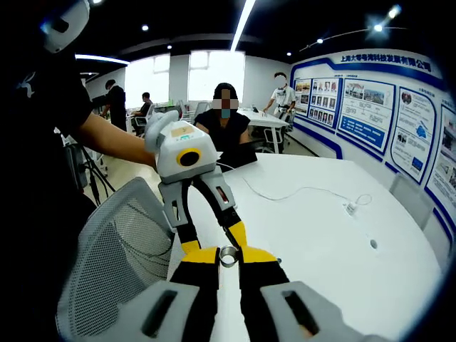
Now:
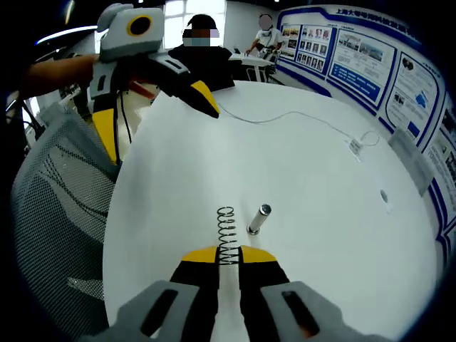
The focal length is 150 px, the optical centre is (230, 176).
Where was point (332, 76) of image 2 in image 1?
[341, 129]
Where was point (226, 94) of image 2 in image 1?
[250, 169]
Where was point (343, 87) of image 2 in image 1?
[352, 139]
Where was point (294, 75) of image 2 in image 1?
[308, 131]
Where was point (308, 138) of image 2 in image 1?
[312, 210]
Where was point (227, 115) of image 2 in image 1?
[252, 193]
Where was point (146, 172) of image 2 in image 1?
[199, 234]
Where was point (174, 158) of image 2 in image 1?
[219, 227]
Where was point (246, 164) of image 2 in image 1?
[268, 234]
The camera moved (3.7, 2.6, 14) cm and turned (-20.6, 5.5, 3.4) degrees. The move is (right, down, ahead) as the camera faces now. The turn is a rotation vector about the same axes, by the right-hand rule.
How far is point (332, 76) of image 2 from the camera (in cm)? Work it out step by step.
Same point in image 1: (341, 129)
Lens distortion: too large to triangulate
Depth ≈ 171.7 cm
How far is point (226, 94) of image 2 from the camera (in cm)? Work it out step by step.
Same point in image 1: (250, 169)
Lens distortion: too large to triangulate
Depth ≈ 47.1 cm
